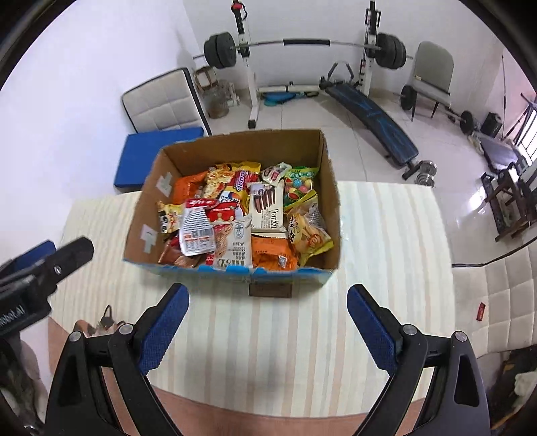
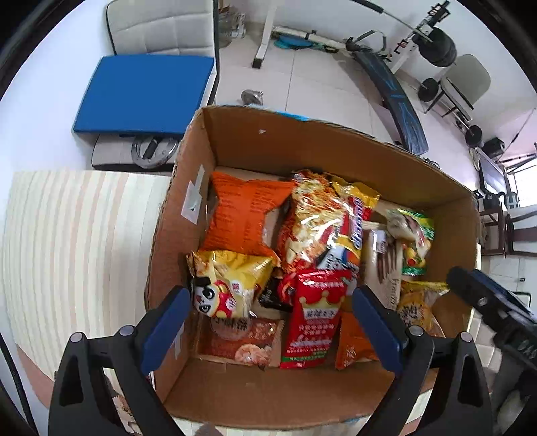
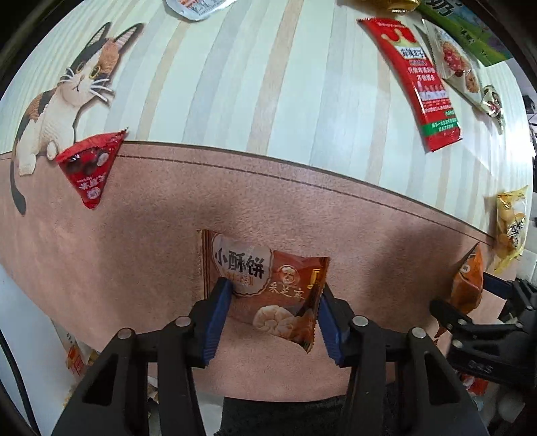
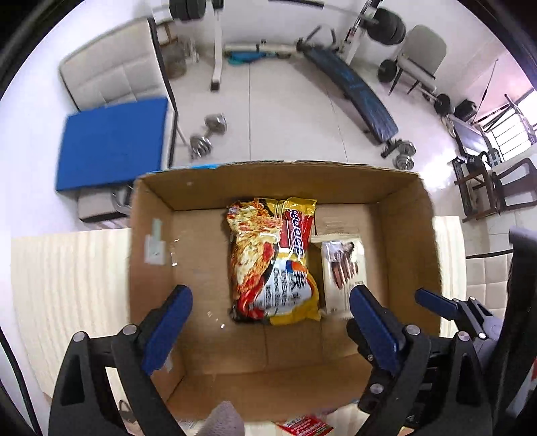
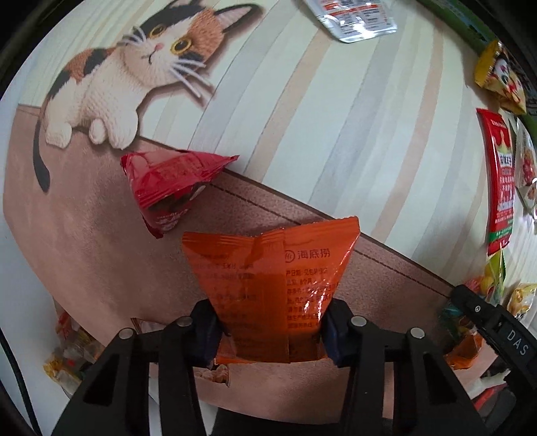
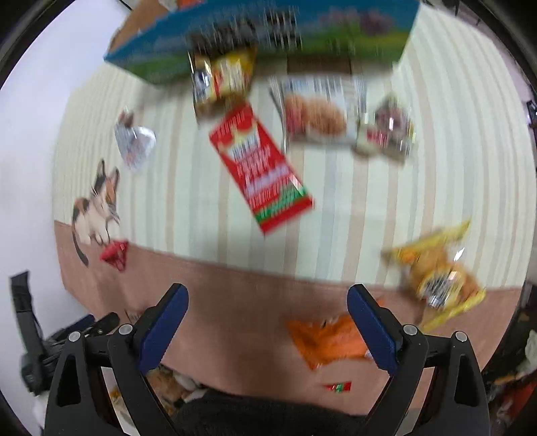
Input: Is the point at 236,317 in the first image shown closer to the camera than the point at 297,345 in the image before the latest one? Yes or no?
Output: No
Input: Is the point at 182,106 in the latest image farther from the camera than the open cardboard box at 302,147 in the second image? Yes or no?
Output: Yes
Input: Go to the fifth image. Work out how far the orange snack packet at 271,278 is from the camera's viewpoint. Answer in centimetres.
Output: 7.9 cm
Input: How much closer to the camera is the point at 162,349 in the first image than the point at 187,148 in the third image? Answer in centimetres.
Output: 4.1 cm
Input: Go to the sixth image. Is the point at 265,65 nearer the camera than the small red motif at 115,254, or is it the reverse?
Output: The point at 265,65
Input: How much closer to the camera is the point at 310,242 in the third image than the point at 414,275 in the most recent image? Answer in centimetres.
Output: 2.3 cm
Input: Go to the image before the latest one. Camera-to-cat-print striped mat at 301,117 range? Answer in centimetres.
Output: 10.0 cm
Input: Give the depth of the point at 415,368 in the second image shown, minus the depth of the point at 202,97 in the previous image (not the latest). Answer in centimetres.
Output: -5.7 cm
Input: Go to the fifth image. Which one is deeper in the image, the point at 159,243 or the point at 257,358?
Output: The point at 159,243
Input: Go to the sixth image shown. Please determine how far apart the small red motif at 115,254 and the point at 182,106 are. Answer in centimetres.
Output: 24.3 cm
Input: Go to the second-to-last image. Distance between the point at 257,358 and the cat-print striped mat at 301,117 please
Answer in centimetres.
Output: 12.5 cm
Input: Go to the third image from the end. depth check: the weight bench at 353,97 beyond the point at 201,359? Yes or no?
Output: Yes
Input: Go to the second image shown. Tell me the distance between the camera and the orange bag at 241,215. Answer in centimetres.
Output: 17.7 cm
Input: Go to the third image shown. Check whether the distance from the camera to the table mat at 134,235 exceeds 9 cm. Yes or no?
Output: Yes
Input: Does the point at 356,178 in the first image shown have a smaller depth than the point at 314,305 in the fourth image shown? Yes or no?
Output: No
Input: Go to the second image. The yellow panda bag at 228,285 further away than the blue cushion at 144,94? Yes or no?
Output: No
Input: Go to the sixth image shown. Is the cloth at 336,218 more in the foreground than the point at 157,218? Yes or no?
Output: Yes
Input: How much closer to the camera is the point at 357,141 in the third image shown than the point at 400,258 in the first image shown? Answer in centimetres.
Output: 20.3 cm
